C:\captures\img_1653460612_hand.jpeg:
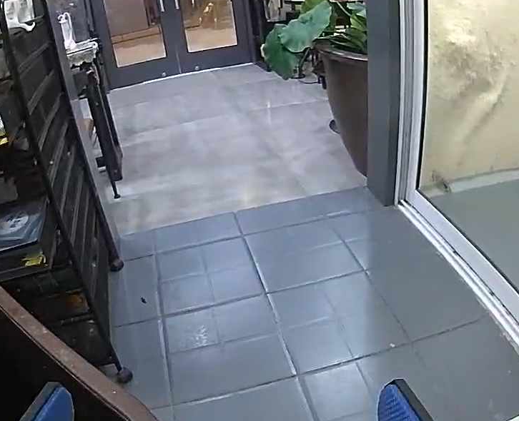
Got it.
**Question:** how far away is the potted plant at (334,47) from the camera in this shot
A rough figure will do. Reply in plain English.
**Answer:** The depth is 1.8m.

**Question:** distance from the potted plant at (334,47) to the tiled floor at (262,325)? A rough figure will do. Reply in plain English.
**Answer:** Roughly 1.3m in a straight line.

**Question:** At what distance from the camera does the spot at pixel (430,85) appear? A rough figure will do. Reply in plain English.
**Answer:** Looks like 1.3m.

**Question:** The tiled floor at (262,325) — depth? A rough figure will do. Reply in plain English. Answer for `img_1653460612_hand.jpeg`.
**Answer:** Roughly 1.1m from the viewpoint.

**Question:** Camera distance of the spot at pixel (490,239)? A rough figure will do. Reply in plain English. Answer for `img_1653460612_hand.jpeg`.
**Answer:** 1.2m from the camera.

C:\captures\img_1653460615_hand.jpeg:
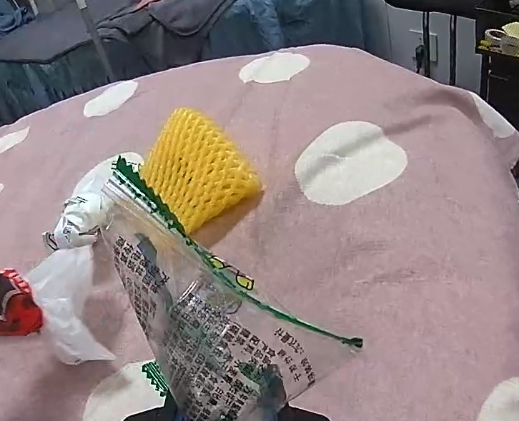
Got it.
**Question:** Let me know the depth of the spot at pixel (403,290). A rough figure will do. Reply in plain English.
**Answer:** The camera is 0.2m from the spot at pixel (403,290).

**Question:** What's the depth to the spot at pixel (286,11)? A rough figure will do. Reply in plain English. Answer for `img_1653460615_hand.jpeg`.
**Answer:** Depth: 0.9m.

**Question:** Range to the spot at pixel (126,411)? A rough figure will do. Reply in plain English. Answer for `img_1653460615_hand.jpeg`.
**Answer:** 0.2m or so.

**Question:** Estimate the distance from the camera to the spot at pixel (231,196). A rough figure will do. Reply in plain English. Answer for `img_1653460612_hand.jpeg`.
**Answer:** 2.0m or so.

